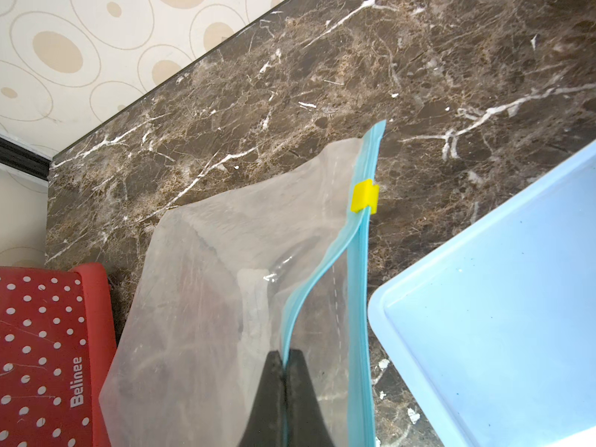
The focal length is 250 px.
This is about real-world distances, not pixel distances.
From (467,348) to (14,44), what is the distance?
2.155 ft

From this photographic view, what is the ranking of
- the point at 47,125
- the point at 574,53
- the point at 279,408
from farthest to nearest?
the point at 47,125 > the point at 574,53 > the point at 279,408

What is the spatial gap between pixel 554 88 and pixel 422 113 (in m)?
0.112

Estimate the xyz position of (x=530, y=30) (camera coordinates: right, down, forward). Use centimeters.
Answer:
(23.9, -18.7, 27.3)

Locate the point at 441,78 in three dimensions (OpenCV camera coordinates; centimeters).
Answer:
(15.7, -15.0, 28.6)

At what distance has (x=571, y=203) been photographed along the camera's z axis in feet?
0.722

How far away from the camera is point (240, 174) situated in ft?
1.061

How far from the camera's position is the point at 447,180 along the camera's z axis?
0.254 metres

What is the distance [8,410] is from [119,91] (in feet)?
1.500

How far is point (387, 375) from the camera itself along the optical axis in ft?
0.730

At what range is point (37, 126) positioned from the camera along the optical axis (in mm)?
435

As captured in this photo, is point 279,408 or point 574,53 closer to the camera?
point 279,408

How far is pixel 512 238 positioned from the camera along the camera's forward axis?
224mm

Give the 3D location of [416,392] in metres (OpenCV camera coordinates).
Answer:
(0.066, 0.089, 0.146)

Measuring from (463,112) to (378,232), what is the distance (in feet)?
0.483

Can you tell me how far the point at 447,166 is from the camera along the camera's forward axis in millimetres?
258

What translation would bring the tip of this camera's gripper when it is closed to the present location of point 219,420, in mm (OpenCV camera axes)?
(-74, 137, 155)

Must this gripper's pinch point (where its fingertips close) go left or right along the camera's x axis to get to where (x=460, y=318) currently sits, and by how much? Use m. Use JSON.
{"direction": "right", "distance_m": 0.141}

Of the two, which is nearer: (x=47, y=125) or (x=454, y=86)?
(x=454, y=86)

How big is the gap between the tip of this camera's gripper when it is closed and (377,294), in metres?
0.091

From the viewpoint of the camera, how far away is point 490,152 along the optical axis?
0.251 meters

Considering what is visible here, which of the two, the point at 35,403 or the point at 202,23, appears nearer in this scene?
the point at 35,403

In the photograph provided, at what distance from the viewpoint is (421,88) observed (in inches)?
11.36

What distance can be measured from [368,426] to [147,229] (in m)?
0.347

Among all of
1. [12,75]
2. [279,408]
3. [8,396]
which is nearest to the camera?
[279,408]

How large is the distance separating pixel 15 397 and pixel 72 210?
29.1 cm

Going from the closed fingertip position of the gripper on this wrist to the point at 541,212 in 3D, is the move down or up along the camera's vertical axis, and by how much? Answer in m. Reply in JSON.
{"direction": "up", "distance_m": 0.059}
